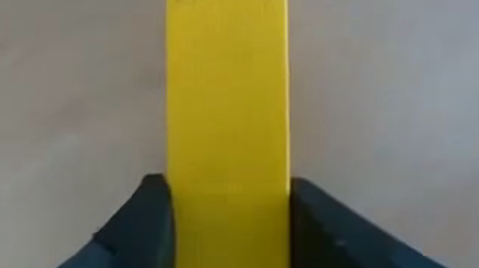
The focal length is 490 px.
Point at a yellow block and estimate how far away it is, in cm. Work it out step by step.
Location: (226, 0)
Edges: (168, 153), (288, 152)
Span in the image = sqrt((288 - 168)^2 + (153 - 152)^2) = 120 px
True span ≈ 2.3 cm
Distance = focal length * true span / span in the image = 490 * 2.3 / 120 = 9.4 cm
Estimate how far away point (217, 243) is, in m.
0.094
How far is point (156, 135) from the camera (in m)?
0.110
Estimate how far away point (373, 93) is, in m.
0.104
